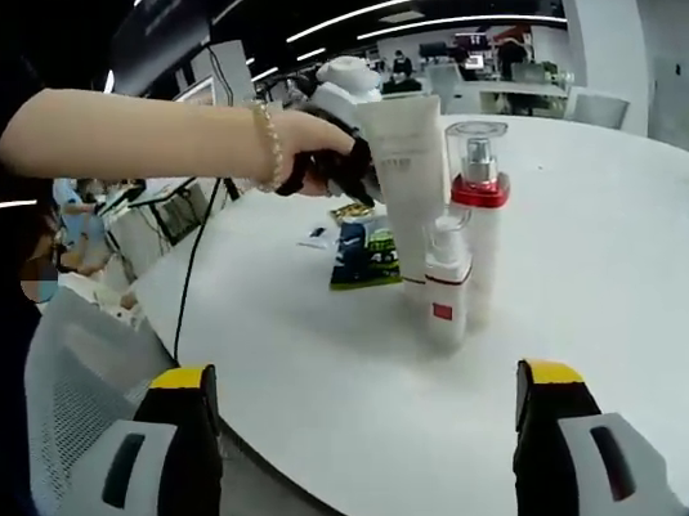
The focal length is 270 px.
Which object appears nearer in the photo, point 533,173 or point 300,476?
point 300,476

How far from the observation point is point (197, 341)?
0.985ft

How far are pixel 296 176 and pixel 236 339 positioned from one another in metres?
0.19

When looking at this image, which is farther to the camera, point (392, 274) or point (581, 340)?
point (392, 274)

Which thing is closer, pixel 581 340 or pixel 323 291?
pixel 581 340

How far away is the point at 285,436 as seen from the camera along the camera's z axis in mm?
185

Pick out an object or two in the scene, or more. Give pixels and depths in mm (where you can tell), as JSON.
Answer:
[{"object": "white tube", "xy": [407, 180], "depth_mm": 187}, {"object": "bracelet", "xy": [274, 148]}, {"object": "tall red-collared pump bottle", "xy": [478, 214], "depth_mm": 157}, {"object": "short white bottle", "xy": [448, 292], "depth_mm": 168}]

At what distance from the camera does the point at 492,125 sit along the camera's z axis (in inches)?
5.53

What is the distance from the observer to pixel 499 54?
8.824 ft

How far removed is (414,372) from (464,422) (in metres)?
0.06

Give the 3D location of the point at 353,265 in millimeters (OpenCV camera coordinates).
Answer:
(11, 9, 333)

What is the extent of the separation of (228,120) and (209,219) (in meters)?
0.54

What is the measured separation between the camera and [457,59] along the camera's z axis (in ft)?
11.51

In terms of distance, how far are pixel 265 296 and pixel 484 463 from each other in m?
0.30

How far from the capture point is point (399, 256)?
0.24 metres

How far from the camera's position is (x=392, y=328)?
0.25 metres

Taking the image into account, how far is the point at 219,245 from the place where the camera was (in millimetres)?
503

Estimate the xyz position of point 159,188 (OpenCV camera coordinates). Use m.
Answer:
(-0.537, -0.191, 0.635)
